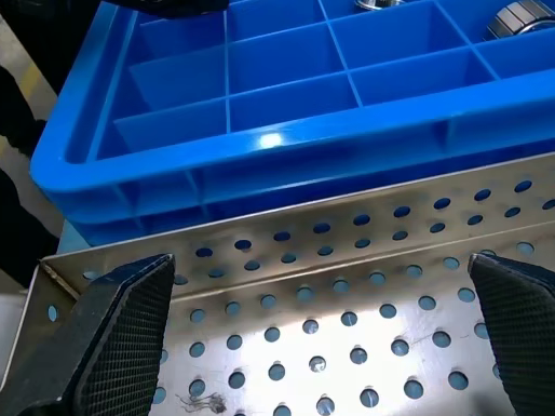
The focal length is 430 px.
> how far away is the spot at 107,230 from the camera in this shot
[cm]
16.8 centimeters.
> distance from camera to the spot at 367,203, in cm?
15.1 centimeters.
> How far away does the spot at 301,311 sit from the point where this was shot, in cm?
16.7 centimeters.
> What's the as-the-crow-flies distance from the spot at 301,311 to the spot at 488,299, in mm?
84 millimeters.
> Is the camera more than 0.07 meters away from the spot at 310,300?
Yes.
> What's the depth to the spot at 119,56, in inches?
9.5 inches.
